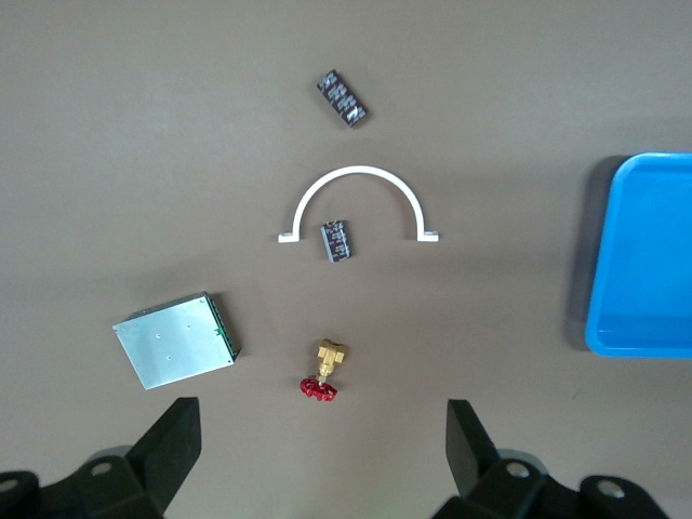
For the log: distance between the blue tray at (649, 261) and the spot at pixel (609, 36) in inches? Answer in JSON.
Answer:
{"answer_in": 11}
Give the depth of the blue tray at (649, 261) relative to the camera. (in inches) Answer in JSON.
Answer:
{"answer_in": 22}
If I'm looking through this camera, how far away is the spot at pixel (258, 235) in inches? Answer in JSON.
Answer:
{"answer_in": 21}
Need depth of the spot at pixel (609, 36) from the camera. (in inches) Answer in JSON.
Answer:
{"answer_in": 19}
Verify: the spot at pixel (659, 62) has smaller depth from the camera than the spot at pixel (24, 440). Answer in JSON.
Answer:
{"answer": true}
